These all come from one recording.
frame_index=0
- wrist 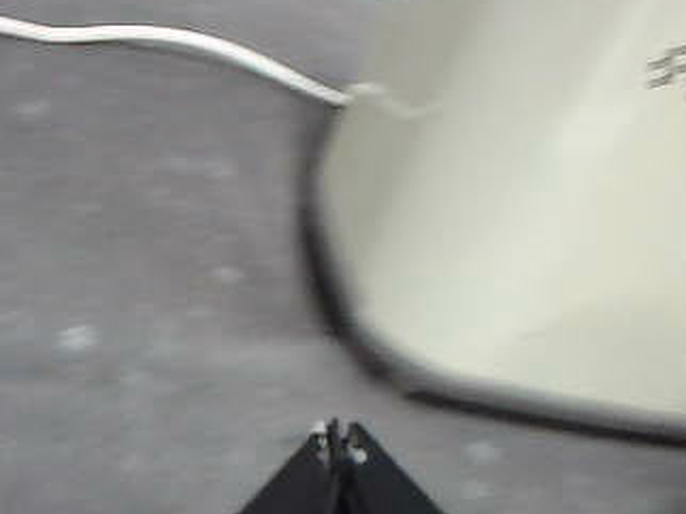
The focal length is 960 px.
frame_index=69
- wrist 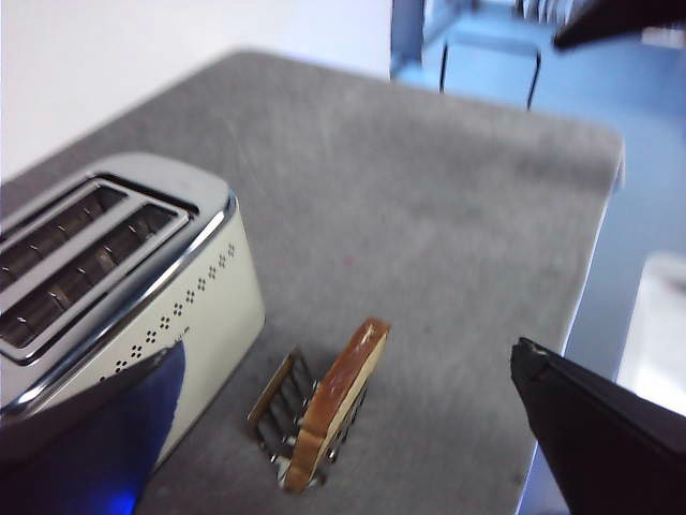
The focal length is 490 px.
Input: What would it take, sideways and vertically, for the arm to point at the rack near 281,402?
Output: Needs 65 mm to the left and 216 mm down to point at the rack near 281,402.
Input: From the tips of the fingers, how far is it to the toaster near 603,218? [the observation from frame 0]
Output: Estimated at 187 mm.
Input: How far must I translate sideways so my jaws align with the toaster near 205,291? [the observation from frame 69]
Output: 113 mm to the left.
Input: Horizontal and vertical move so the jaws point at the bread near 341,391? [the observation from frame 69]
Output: 6 mm to the left and 115 mm down in the end effector's frame.
